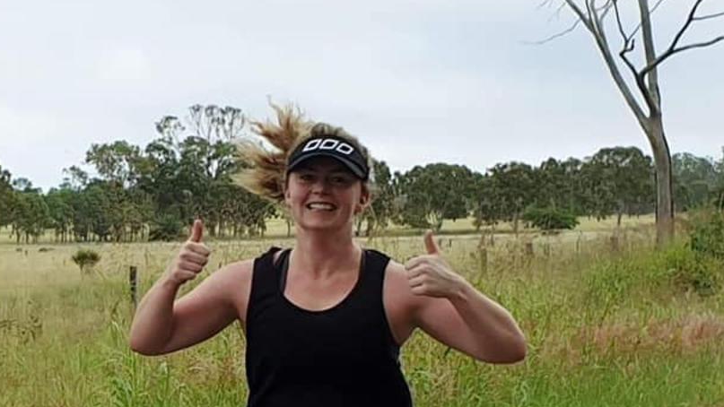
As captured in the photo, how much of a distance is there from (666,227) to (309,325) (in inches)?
688

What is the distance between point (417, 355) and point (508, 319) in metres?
4.91

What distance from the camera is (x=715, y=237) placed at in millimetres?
16507

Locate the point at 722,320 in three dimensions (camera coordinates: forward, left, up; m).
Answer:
(10.29, -3.30, -1.07)

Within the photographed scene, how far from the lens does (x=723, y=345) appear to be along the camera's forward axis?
30.6ft

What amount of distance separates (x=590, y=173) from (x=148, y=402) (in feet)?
197

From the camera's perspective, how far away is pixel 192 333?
110 inches

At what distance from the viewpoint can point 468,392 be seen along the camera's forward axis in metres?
7.18

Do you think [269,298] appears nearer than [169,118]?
Yes

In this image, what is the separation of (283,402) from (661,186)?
1878 centimetres

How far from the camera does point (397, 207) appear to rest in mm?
7111

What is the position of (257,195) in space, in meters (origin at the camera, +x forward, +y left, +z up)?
(3.14, 0.30, 0.02)

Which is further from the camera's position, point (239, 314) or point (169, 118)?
point (169, 118)

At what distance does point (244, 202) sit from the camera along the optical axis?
8.47 meters

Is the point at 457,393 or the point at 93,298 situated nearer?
the point at 457,393

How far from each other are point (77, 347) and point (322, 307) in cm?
650

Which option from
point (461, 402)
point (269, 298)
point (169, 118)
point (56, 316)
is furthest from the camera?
point (169, 118)

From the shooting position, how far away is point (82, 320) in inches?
465

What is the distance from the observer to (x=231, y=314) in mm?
2770

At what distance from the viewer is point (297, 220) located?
2.67m

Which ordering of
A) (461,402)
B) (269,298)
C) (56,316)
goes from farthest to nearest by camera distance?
(56,316)
(461,402)
(269,298)

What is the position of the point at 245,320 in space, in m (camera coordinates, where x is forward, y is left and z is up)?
(2.70, 0.28, -0.28)

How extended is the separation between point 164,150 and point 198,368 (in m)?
18.8
